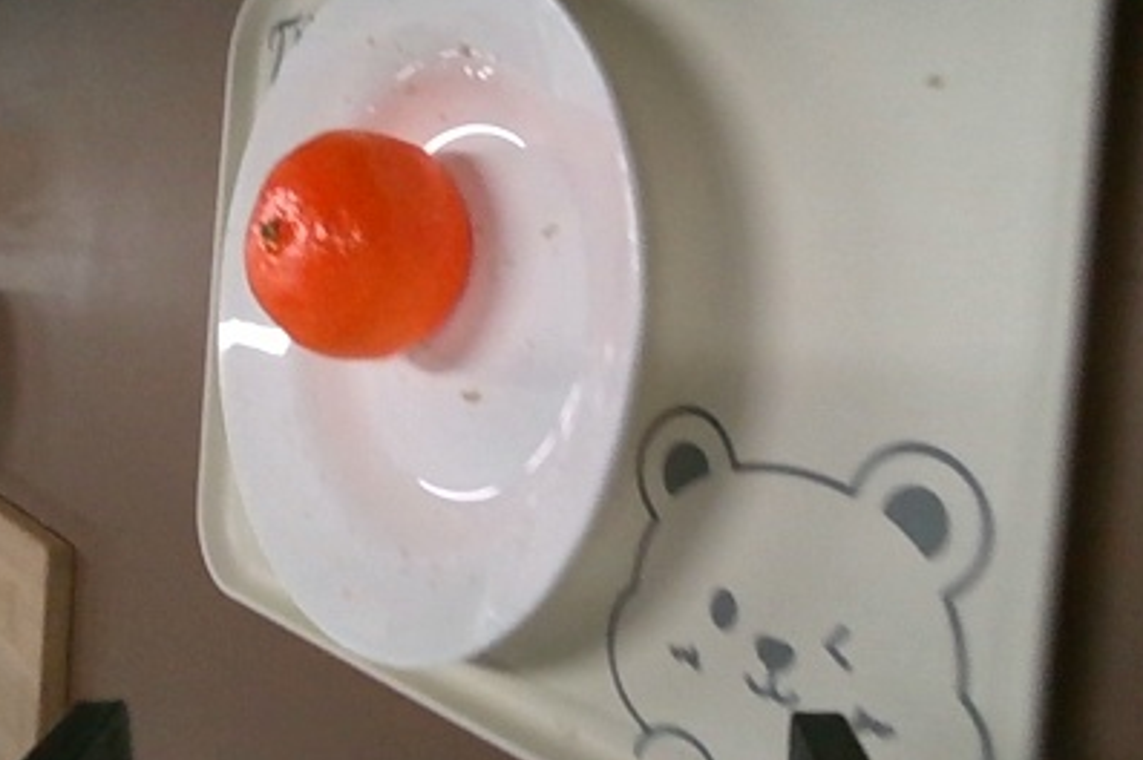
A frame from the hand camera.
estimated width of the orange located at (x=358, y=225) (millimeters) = 71
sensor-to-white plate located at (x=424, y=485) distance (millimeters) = 378
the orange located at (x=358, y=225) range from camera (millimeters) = 334
